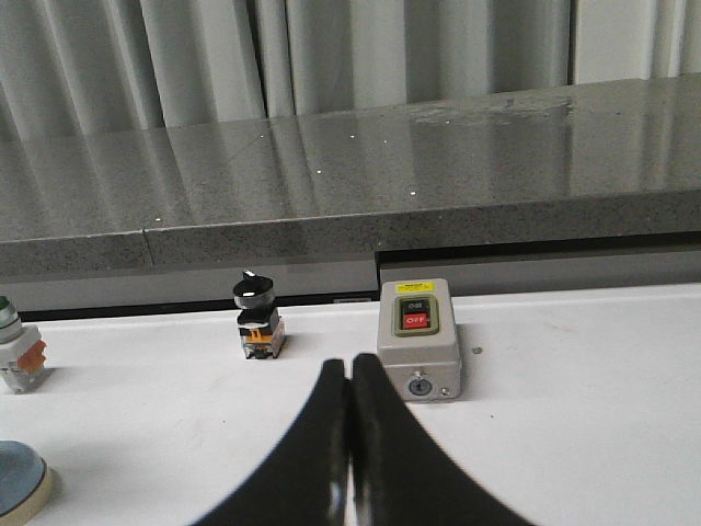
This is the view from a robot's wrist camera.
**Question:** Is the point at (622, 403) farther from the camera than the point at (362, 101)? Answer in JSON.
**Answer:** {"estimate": false}

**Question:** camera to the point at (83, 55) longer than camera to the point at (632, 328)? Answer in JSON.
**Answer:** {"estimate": true}

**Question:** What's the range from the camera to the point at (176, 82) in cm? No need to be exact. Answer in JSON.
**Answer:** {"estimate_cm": 110}

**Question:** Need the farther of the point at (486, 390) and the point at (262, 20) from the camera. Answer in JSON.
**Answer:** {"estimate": "point at (262, 20)"}

